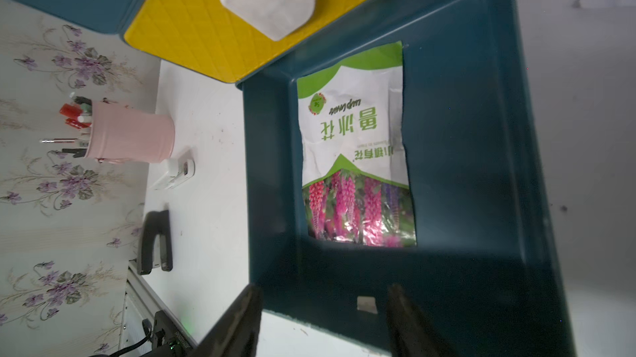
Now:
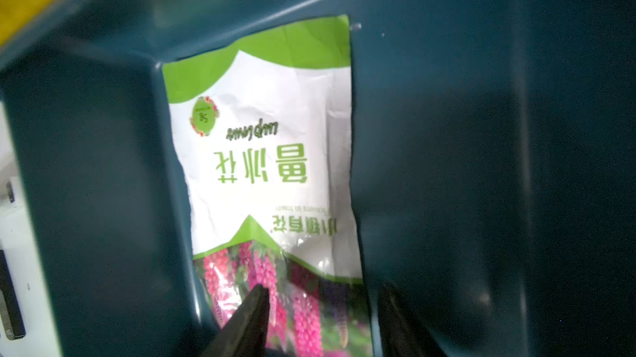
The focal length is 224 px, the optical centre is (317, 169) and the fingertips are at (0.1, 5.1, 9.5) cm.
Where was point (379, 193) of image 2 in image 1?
[418, 135]
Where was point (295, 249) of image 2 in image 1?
[367, 168]
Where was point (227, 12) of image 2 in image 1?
[335, 48]
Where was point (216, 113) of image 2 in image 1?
[324, 101]
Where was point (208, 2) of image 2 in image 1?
[329, 43]
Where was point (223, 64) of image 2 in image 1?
[331, 74]
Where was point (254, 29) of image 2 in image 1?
[350, 54]
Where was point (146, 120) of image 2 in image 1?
[283, 111]
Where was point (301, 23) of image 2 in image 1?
[375, 48]
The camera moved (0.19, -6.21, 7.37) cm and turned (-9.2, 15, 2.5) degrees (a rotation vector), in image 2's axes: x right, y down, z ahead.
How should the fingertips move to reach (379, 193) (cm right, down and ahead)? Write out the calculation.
In image 1: (418, 135)
Lens distortion: small
Without the rotation = (418, 135) rotated by (9.2, -15, -2.5) degrees = (354, 98)
Disparity in y = 98 − 193 = -95 px
Pixels from centre = 98 − 169 = -71 px
Depth = (focal length × move down − pixels from centre × move ahead) ÷ disparity = (224 × (-6.21) − (-71) × 7.37) ÷ (-95) = (-1391.04 − (-523.27)) ÷ (-95) = -867.77 ÷ (-95) = 9.1 cm
Right of the camera = (x − centre x) × depth ÷ focal length = (379 − 317) × 9.1 ÷ 224 = 2.5 cm
Down from the camera = (y − centre y) × depth ÷ focal length = (193 − 169) × 9.1 ÷ 224 = 1.0 cm
Offset = (right, down, depth) − fingertips = (2.5, 1.0, 9.1) − (0.1, 5.1, 9.5) = (2.4, -4.1, -0.4) cm
Between the fingers? no
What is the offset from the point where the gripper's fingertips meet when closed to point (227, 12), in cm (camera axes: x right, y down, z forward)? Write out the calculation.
In image 1: (335, 48)
Lens distortion: small
Without the rotation = (335, 48) rotated by (9.2, -15, -2.5) degrees = (268, -6)
Disparity in x = 268 − 227 = 41 px
Pixels from centre = 268 − 317 = -49 px
Depth = (focal length × move right − pixels from centre × move ahead) ÷ disparity = (224 × 0.19 − (-49) × 7.37) ÷ 41 = (42.56 − (-361.13)) ÷ 41 = 403.69 ÷ 41 = 9.8 cm
Right of the camera ≈ -4.0 cm
Down from the camera ≈ -6.4 cm
Offset = (right, down, depth) − fingertips = (-4.0, -6.4, 9.8) − (0.1, 5.1, 9.5) = (-4.1, -11.5, 0.3) cm
Between the fingers? no
